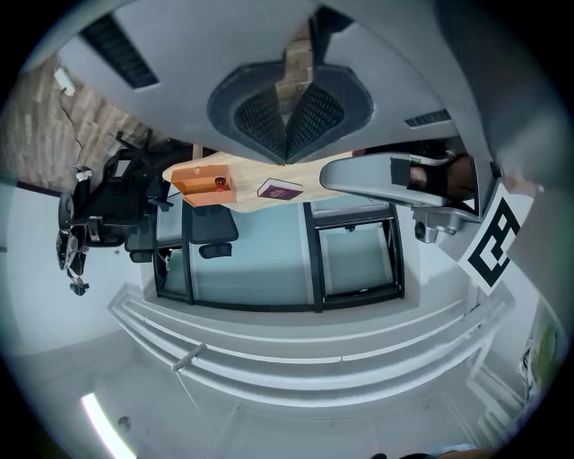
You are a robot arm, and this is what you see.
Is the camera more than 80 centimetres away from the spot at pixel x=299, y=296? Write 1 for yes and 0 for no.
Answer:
1
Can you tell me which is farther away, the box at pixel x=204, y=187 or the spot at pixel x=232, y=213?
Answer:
The spot at pixel x=232, y=213
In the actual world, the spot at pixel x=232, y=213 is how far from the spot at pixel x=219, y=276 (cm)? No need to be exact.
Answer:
83 centimetres
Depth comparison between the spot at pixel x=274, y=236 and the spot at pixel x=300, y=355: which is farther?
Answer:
The spot at pixel x=274, y=236
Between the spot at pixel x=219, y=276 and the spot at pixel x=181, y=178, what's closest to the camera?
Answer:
The spot at pixel x=181, y=178
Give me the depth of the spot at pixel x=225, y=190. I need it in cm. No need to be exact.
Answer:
59 centimetres
